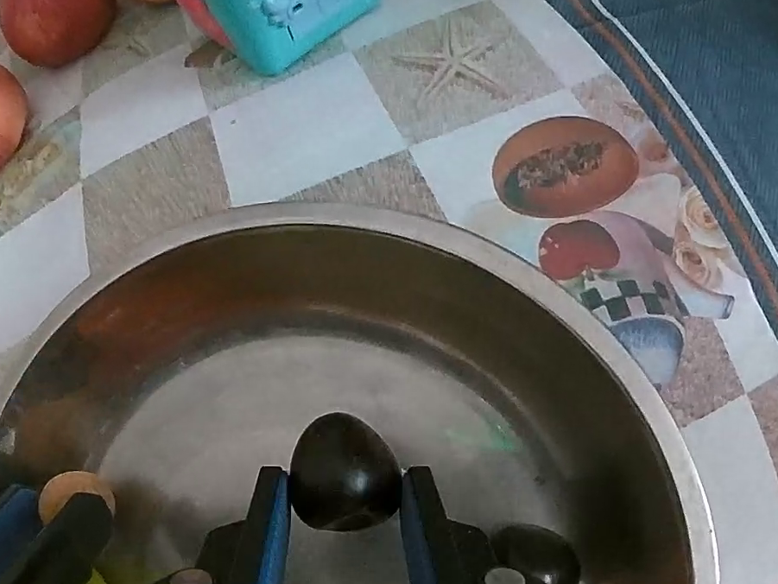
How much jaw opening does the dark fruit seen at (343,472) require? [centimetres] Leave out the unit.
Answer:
2.5
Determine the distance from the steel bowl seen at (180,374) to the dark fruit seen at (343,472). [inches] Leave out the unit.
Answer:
3.2
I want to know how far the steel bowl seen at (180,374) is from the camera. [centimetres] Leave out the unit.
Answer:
17.2
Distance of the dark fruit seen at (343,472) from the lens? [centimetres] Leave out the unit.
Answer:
11.3
